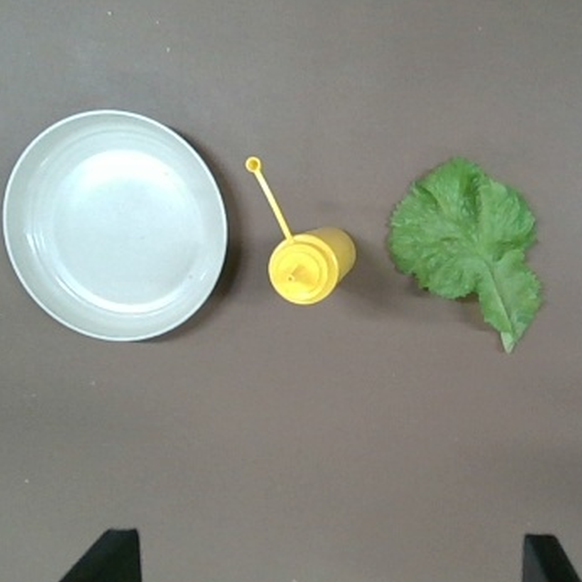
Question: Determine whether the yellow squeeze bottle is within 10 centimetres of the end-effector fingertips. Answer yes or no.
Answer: no

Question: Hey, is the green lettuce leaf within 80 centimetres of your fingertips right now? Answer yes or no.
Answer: yes

